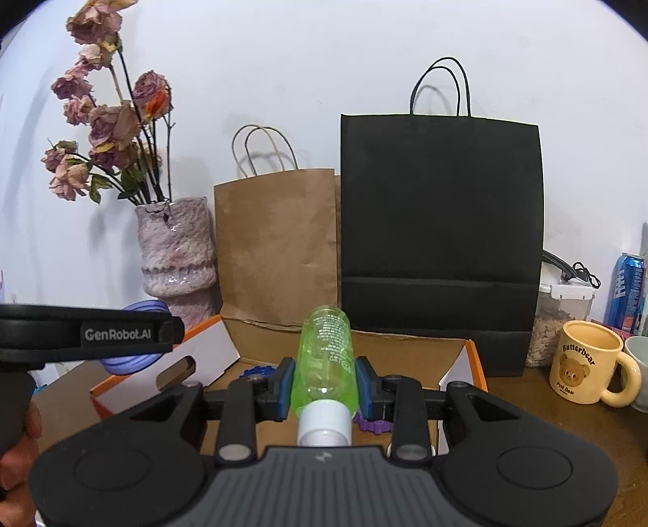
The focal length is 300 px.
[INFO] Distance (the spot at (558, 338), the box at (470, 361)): 191 millimeters.
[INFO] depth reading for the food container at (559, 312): 317 millimeters.
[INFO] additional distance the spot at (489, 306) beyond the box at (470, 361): 61 millimeters.
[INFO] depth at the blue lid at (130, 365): 164 millimeters.
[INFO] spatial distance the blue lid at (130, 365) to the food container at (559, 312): 473 millimeters.
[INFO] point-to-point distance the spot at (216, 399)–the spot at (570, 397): 392 millimeters.
